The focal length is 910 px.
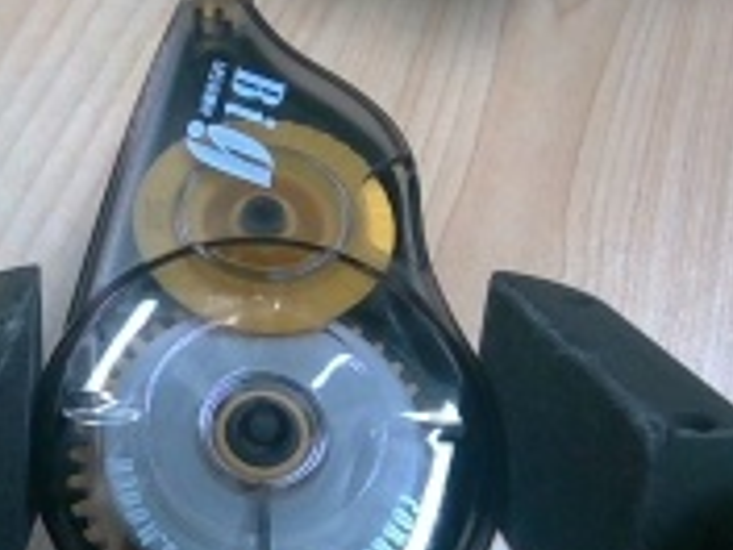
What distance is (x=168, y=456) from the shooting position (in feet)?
0.276

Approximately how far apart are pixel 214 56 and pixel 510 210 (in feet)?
0.299

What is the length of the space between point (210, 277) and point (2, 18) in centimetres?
13.3

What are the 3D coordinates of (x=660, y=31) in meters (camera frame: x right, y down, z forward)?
(0.062, -0.052, 0.215)

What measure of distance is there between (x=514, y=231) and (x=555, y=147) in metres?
0.023

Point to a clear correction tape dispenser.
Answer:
(256, 206)

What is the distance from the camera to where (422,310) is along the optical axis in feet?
0.310

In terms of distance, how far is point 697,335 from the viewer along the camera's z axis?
17.3cm

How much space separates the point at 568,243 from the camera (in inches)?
7.07

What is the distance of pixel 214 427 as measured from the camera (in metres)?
0.085

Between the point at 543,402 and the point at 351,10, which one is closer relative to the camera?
the point at 543,402

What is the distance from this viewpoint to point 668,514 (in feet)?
0.254

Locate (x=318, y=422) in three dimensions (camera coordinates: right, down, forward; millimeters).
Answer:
(-5, 14, 87)

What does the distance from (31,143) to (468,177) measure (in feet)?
0.285

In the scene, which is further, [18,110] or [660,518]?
[18,110]

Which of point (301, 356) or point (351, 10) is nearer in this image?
point (301, 356)

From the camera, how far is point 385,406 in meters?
0.090

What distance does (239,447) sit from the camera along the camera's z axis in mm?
85
